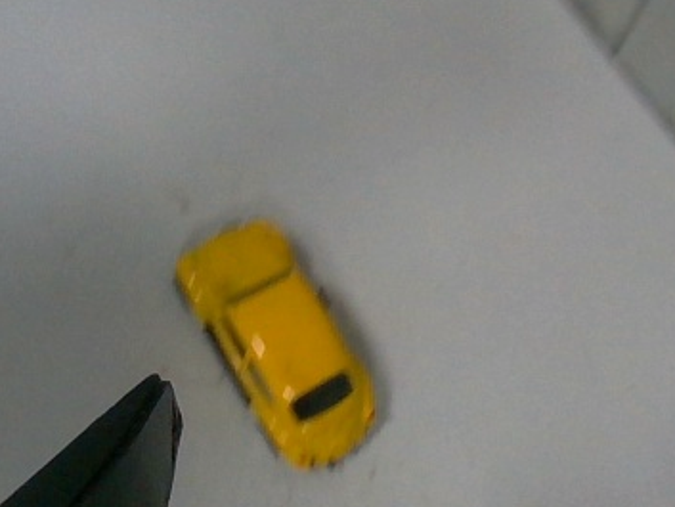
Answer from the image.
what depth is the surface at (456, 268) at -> 37.0 cm
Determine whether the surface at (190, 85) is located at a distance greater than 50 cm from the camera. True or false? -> false
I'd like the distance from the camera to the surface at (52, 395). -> 31.5 cm
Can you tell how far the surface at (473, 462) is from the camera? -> 33.1 cm
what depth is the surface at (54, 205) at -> 35.3 cm
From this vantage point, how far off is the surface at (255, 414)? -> 32.5 cm
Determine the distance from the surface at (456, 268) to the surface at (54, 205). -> 18.9 cm
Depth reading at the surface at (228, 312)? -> 30.9 cm
